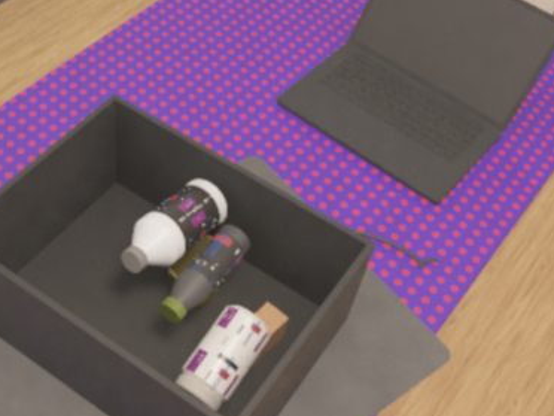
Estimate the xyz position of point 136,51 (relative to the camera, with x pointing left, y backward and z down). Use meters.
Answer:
(0.241, -1.415, -0.267)

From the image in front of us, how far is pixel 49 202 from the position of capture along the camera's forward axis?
107.8 centimetres

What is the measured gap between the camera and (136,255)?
0.968 meters

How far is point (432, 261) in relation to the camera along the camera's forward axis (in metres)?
1.208

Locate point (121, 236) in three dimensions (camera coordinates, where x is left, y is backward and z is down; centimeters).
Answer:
(21.9, -116.1, 4.0)

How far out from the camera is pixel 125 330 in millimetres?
1067

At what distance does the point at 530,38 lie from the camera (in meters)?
1.353

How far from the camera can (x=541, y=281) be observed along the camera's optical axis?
2.031 metres

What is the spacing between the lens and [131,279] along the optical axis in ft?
3.666

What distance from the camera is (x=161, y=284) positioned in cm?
112.0

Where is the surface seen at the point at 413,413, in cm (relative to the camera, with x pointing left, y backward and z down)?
(-28.3, -175.8, 42.9)

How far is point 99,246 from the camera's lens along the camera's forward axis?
114.4cm
